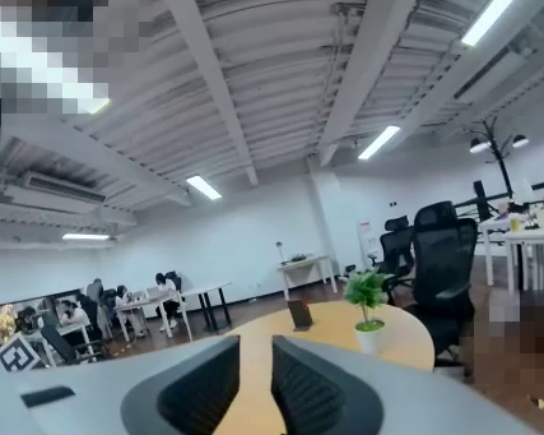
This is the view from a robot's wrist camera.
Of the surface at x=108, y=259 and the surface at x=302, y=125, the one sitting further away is the surface at x=108, y=259.
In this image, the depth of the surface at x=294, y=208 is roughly 4.55m.
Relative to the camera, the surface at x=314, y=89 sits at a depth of 2.41m.
